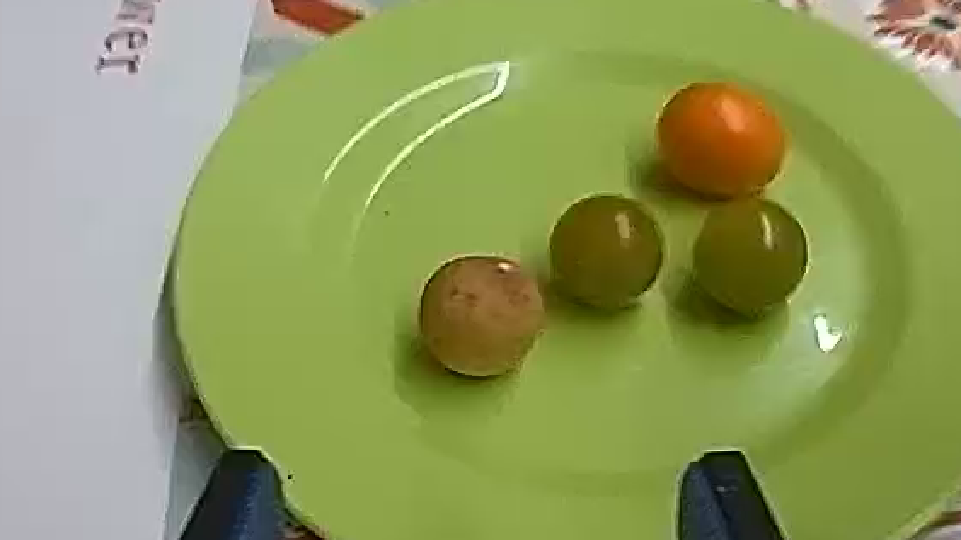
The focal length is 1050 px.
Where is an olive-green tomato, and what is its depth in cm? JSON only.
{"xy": [600, 247], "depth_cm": 24.2}
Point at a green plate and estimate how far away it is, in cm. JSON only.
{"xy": [440, 133], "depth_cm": 30.4}
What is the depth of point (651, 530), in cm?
20.4
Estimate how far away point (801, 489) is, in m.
0.207
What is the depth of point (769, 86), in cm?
30.5
